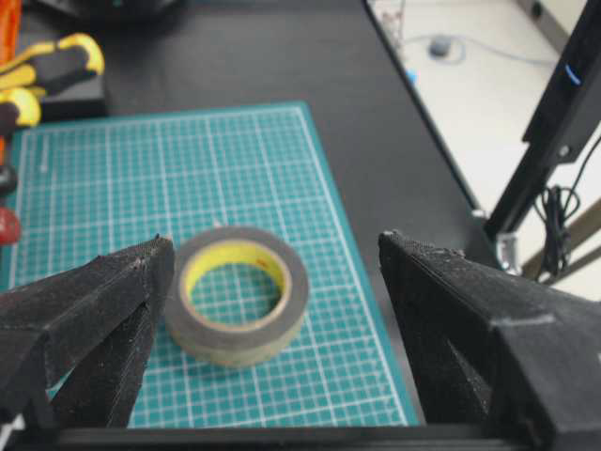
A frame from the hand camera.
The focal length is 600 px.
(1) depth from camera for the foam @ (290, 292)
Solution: 18 inches.
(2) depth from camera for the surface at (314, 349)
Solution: 18 inches.
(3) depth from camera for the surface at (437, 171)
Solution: 24 inches.
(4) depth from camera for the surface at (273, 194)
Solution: 22 inches.
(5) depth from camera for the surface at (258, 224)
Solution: 21 inches.
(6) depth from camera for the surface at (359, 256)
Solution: 21 inches.
